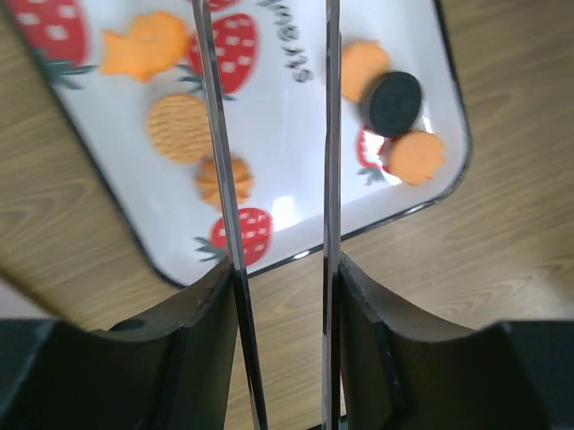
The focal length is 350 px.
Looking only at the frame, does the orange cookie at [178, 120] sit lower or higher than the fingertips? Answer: higher
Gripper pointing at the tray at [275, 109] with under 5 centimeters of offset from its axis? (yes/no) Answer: yes
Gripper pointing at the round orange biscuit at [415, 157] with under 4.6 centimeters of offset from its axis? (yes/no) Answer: no
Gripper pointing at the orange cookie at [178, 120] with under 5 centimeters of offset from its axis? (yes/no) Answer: no
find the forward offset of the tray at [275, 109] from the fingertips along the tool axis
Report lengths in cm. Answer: 14.5
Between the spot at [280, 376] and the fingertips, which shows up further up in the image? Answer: the fingertips
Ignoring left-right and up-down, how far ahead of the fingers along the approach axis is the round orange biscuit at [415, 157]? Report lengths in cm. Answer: 12.0
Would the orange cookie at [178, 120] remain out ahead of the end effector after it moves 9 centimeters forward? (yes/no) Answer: yes
